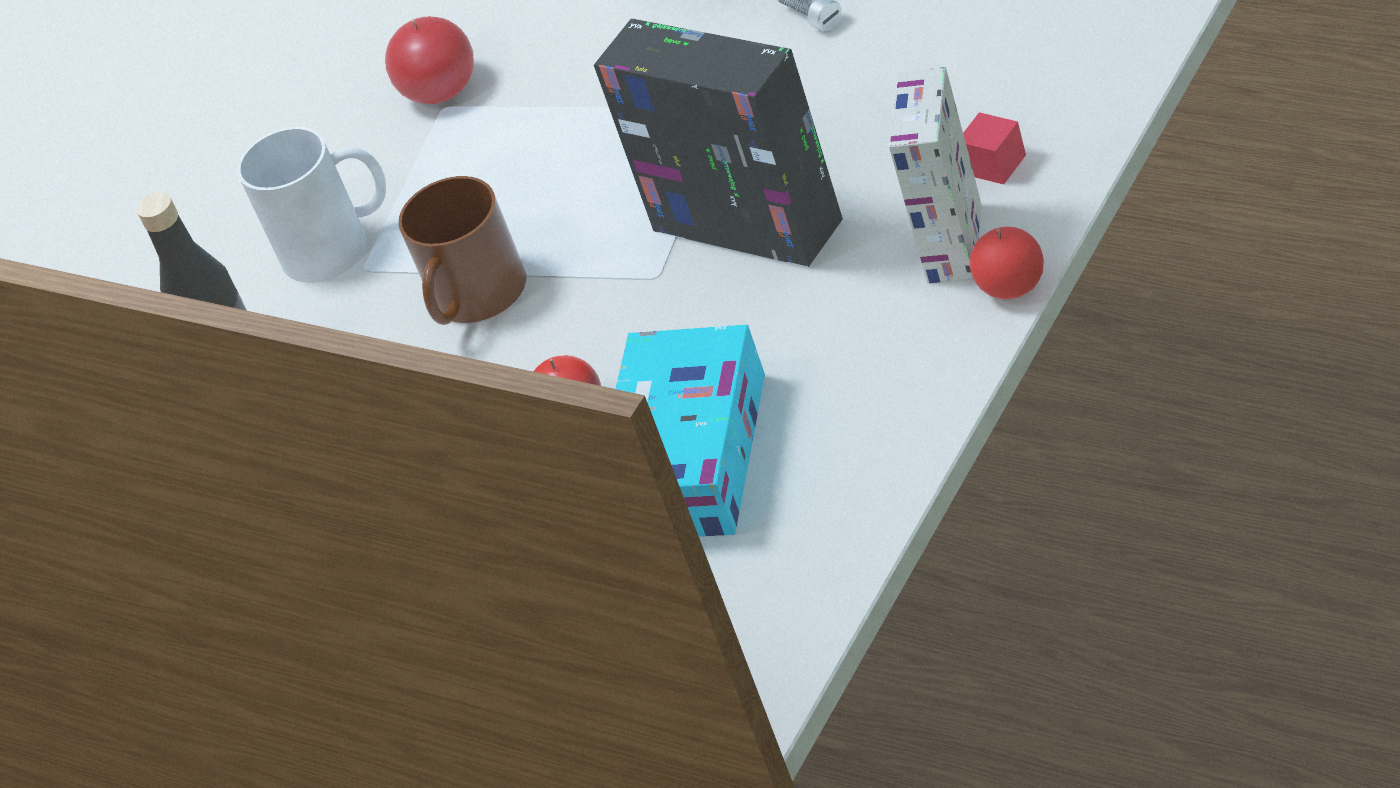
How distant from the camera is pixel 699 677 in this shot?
222.9 centimetres

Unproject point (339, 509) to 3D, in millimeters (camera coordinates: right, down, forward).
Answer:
(-261, 84, 2299)

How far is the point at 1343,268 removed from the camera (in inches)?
150.21

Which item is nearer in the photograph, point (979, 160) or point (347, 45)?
point (979, 160)

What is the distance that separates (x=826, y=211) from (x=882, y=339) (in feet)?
0.474

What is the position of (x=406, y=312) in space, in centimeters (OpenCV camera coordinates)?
(-25.7, -7.1, 277.8)

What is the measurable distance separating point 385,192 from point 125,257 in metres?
0.272

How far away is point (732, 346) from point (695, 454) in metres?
0.117

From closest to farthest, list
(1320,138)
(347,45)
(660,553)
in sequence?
1. (660,553)
2. (347,45)
3. (1320,138)

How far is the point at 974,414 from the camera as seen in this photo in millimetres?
2519

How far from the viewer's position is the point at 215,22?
10.352ft

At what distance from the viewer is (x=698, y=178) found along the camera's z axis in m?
2.672

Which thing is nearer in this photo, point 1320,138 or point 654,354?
point 654,354

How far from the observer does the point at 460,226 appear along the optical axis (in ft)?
9.107

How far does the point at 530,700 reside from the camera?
2377 millimetres

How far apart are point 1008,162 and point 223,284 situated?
67.0 centimetres

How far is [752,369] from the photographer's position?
257.3cm
